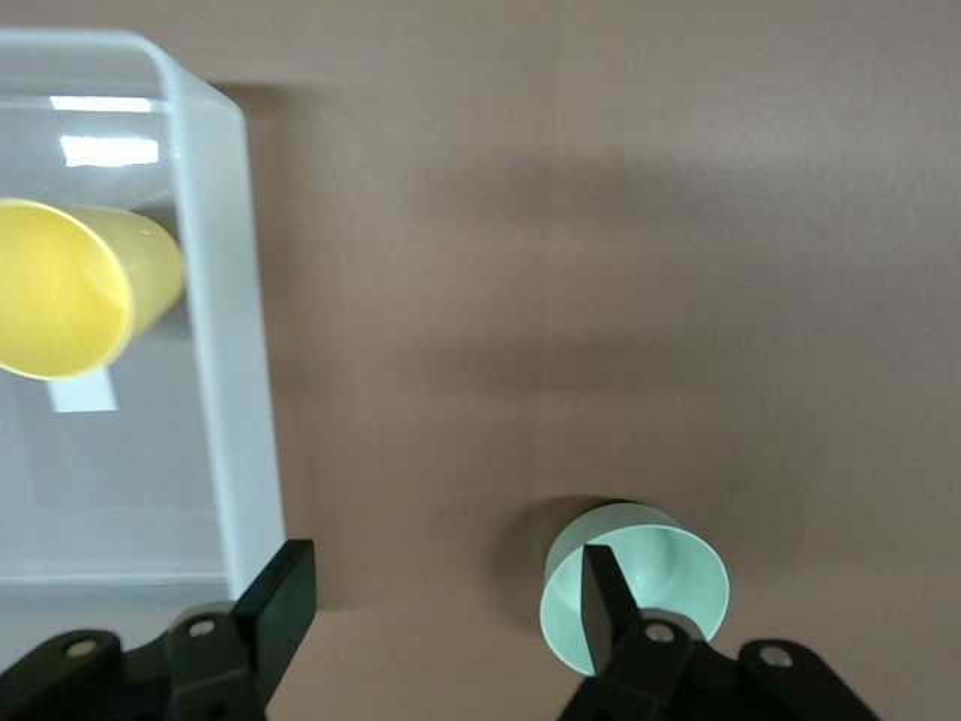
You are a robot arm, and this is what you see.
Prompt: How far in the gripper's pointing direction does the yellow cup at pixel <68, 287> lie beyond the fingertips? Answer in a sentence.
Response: The yellow cup at pixel <68, 287> is 0.144m ahead.

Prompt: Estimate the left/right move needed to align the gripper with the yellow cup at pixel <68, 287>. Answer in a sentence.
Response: It comes to 0.207m to the left.

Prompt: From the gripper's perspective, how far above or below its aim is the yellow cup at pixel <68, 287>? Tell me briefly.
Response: About 0.091m up.

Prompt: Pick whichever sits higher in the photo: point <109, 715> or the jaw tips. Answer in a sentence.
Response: The jaw tips are higher in the photo.

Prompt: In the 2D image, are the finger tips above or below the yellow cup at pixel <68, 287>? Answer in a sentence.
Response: In the 2D image, the finger tips are below the yellow cup at pixel <68, 287>.

